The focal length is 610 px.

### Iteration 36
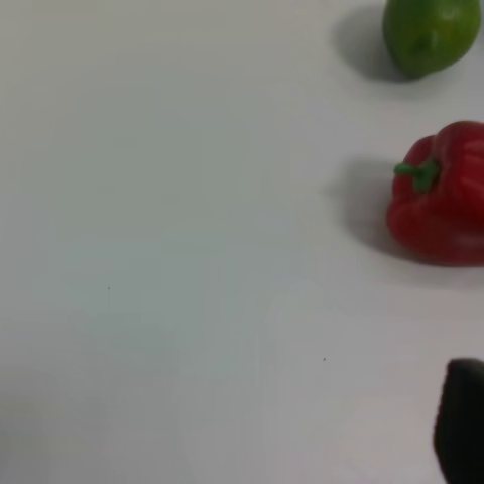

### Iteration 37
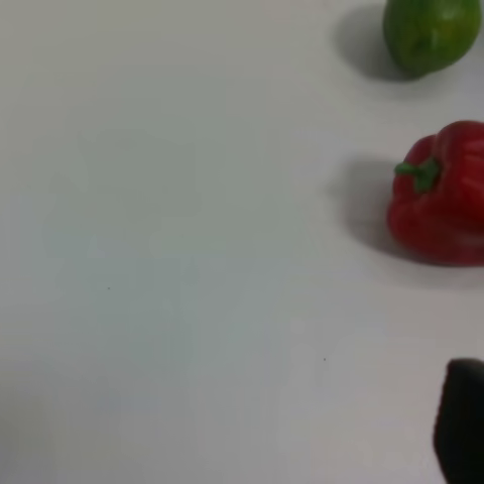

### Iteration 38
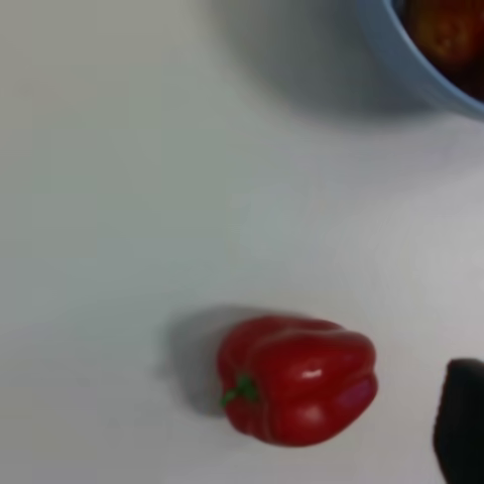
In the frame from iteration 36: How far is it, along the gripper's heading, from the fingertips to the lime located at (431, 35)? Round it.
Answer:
Roughly 13 inches.
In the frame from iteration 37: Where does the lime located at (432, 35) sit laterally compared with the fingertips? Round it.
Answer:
I'd say 7 inches right.
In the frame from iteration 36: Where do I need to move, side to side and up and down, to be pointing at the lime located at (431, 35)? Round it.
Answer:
7 inches right and 2 inches up in the tool frame.
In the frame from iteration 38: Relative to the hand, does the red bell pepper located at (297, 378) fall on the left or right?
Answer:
That's right.
